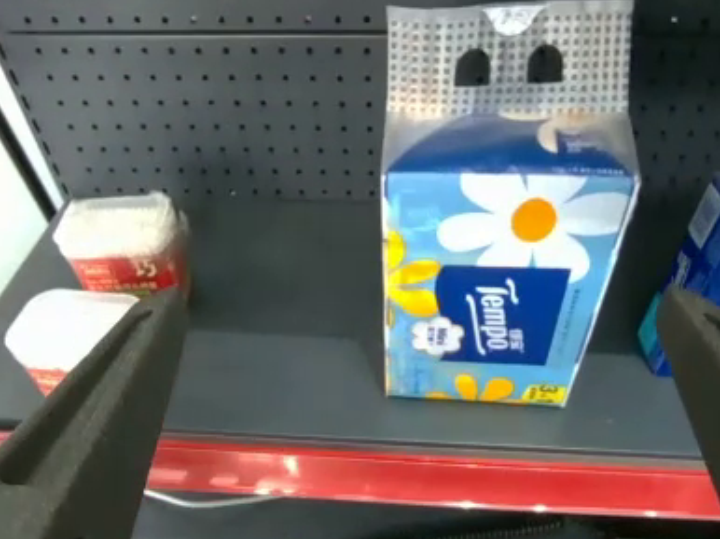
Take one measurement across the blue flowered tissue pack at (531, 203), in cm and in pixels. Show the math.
True size ≈ 13.2 cm
Endpoints: (383, 203), (633, 203)
Apparent size = 633 - 383 = 250 px
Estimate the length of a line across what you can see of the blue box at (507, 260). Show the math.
True size ≈ 13.2 cm
Endpoints: (385, 260), (614, 260)
Apparent size = 614 - 385 = 229 px
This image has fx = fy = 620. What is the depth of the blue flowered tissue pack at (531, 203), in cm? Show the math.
Depth = focal length · true size / apparent size = 620 · 13.2 / 250 = 32.7 cm
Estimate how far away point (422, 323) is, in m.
0.400
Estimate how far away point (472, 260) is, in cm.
35.8
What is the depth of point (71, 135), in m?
0.615
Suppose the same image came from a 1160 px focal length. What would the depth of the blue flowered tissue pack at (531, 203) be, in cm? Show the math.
Depth = focal length · true size / apparent size = 1160 · 13.2 / 250 = 61.2 cm
